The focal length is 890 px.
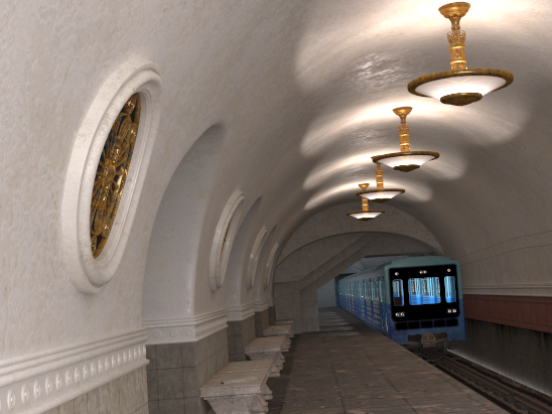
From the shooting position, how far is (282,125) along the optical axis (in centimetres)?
1046

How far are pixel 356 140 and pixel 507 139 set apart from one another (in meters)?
2.88

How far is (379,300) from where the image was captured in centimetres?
2723

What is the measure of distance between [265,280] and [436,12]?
1413 cm

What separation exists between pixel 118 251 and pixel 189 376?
4150 mm

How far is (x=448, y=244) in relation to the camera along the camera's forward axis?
84.5 feet

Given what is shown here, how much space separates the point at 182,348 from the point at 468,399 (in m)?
3.55

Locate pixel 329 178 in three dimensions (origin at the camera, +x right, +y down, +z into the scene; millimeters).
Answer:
(1198, -623, 19751)

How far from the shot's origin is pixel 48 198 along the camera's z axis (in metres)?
3.91

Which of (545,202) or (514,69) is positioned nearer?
(514,69)

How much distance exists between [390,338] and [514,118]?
13052 mm

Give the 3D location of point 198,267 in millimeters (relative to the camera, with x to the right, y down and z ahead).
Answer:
(-778, 618, 9205)

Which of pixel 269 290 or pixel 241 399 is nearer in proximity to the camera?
pixel 241 399

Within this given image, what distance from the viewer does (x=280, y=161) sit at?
41.7 ft

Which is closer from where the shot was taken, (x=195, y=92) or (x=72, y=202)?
(x=72, y=202)

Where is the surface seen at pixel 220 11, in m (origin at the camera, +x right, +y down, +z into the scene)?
(-0.33, -1.17, 5.43)

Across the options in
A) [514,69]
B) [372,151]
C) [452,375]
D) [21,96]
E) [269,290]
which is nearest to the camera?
[21,96]

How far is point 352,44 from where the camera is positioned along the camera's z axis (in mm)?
8885

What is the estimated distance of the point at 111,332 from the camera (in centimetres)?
529

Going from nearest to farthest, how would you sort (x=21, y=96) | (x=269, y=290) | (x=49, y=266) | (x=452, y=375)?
1. (x=21, y=96)
2. (x=49, y=266)
3. (x=452, y=375)
4. (x=269, y=290)

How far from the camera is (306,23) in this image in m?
7.31

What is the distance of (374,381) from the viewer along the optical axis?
13.0 meters

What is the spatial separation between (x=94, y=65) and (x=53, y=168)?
1.62 feet
